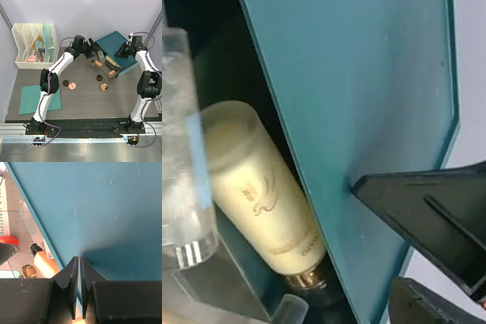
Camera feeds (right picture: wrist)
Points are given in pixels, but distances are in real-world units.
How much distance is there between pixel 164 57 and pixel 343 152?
0.110 metres

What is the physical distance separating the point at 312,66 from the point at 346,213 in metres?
0.085

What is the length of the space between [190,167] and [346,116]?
9.2cm

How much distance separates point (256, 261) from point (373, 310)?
0.082 m

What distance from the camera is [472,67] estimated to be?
60.0 centimetres

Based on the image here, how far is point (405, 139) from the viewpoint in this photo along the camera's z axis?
0.345m

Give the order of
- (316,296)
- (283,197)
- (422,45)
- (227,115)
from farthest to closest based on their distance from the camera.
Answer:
(422,45) → (316,296) → (283,197) → (227,115)

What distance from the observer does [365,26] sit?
26.8cm

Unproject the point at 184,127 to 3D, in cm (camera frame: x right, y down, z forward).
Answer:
(-5.2, -1.3, 18.8)

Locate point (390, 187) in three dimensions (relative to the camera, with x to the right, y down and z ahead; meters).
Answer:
(0.034, 0.013, 0.267)

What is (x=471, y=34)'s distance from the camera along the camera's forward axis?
23.38 inches

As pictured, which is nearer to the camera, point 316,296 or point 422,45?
point 316,296

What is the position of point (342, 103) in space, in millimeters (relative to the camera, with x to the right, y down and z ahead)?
(9, -28, 250)

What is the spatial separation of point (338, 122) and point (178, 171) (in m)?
0.090

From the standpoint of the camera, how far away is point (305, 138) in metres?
0.218

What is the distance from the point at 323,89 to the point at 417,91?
14.3cm

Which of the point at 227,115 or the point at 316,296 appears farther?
the point at 316,296

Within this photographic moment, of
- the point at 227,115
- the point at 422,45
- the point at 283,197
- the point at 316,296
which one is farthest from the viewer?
the point at 422,45

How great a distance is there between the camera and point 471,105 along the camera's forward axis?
608mm

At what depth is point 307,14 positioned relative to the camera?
0.211 meters

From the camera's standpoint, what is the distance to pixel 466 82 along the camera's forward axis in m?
0.605

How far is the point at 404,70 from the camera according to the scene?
0.328 meters
